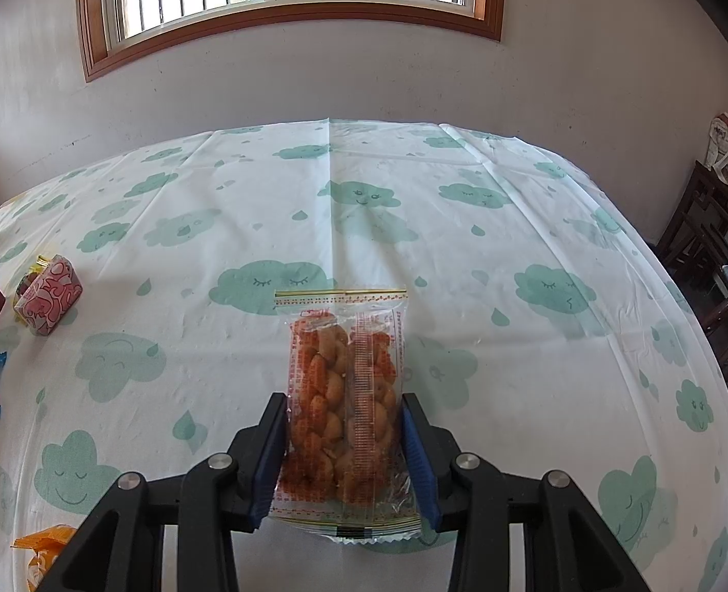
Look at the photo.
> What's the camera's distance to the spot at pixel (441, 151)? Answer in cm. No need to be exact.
Estimated at 34 centimeters.
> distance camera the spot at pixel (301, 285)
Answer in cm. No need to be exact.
I'd estimate 17 centimeters.
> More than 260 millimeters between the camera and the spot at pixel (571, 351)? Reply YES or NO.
NO
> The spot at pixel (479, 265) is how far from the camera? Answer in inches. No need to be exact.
I'd say 8 inches.
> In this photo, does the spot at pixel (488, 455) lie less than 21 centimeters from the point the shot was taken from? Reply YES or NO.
YES
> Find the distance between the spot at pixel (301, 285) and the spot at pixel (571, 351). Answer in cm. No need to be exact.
roughly 16 centimeters
